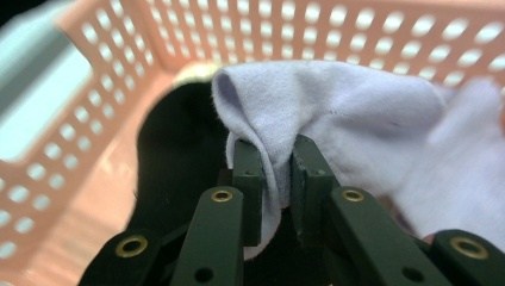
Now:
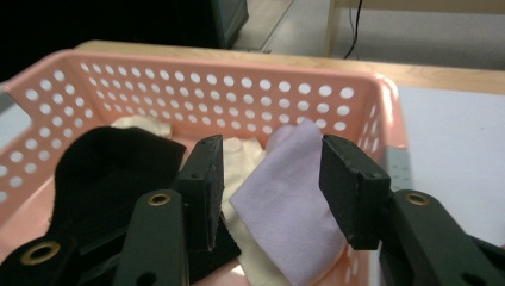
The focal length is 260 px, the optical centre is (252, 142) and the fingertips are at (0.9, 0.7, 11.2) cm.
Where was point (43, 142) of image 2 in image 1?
[106, 96]
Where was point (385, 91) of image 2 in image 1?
out of view
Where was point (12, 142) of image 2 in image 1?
[75, 96]
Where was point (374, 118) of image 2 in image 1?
out of view
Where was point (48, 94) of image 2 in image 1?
[106, 32]
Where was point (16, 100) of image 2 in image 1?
[73, 40]
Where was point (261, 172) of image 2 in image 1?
[427, 153]
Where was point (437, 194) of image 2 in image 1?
out of view
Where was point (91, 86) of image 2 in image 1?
[151, 20]
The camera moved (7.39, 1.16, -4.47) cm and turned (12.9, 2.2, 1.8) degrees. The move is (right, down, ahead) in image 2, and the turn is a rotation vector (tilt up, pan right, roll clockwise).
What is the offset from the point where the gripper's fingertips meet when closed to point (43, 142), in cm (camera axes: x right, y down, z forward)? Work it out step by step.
Same point in image 1: (106, 96)
Lens distortion: small
With the camera's turn undone = (106, 96) rotated by (-12.9, -2.2, -1.8) degrees = (94, 159)
Shift in x = 94 − 43 = 51 px
Pixels from centre = 94 − 252 = -158 px
Depth = (focal length × move right − pixels from centre × move ahead) / shift = (260 × 7.39 − (-158) × (-4.47)) / 51 = (1921.4 − 706.26) / 51 = 1215.14 / 51 = 23.8 cm
Right of the camera = (x − centre x) × depth / focal length = (43 − 252) × 23.8 / 260 = -19.1 cm
Down from the camera = (y − centre y) × depth / focal length = (142 − 142) × 23.8 / 260 = 0.0 cm
From the fingertips = (right, down, depth) − fingertips = (-19.1, 0.0, 23.8) − (0.9, 0.7, 11.2) = (-20.0, -0.7, 12.6) cm
Is that point where the fingertips would close? no
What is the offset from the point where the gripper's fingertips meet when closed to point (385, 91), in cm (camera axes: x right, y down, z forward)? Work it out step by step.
Same point in image 1: out of view, so can't triangulate
Estimated depth ≈ 15.8 cm
Right of the camera ≈ 8.2 cm
Down from the camera ≈ -3.2 cm
From the fingertips = (right, down, depth) − fingertips = (8.2, -3.2, 15.8) − (0.9, 0.7, 11.2) = (7.3, -3.9, 4.6) cm
Is that point where the fingertips would close? no
